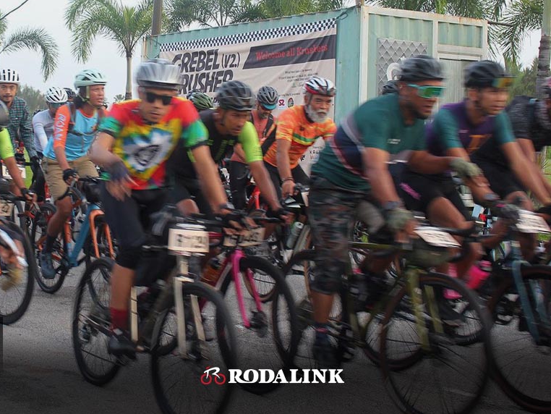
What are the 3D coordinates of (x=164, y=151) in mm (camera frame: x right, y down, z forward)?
(-695, -346, 5016)

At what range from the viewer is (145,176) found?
5.05 meters

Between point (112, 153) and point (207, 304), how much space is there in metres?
1.25

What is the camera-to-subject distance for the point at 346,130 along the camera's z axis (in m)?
4.91

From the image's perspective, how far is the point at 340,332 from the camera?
16.2 feet

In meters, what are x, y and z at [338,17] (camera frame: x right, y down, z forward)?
(1.05, -3.20, 13.50)

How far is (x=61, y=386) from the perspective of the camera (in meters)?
5.00

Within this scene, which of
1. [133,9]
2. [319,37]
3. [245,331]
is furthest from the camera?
[133,9]

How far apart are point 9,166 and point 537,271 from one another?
15.7 ft

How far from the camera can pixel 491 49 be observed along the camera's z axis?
2236 centimetres

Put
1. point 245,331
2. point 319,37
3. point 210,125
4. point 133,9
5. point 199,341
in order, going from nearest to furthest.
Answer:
point 199,341
point 245,331
point 210,125
point 319,37
point 133,9

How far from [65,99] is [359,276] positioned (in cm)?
670

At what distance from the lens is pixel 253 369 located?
4829 mm

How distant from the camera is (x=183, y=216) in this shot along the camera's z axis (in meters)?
4.59

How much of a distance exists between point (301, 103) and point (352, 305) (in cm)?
951

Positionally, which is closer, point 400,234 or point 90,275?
point 400,234

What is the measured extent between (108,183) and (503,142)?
265 centimetres

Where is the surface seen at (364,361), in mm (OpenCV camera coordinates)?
(622, 1084, 5629)

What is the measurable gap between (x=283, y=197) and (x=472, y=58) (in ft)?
26.8

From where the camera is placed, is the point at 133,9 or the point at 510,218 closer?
the point at 510,218

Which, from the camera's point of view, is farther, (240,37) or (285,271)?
(240,37)

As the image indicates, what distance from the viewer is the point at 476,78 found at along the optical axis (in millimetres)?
5273

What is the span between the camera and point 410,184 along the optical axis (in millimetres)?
5570
